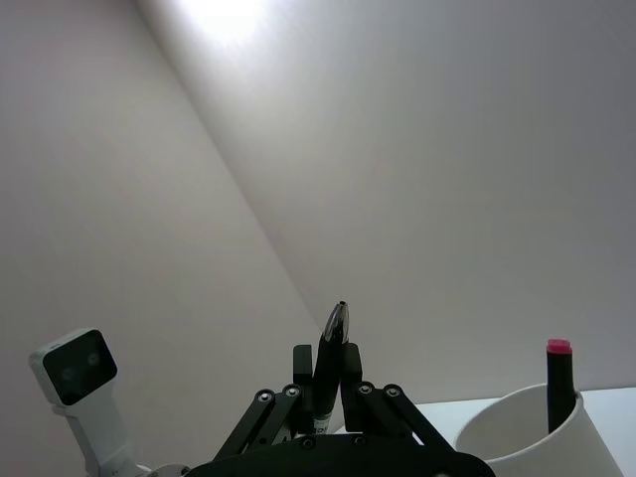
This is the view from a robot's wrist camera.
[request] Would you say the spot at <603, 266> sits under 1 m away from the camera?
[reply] yep
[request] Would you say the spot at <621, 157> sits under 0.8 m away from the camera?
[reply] yep
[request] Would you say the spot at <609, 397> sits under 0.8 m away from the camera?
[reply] yep
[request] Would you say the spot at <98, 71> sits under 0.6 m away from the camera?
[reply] nope
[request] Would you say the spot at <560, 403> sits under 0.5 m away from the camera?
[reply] yep
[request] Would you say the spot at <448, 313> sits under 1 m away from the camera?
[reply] yep
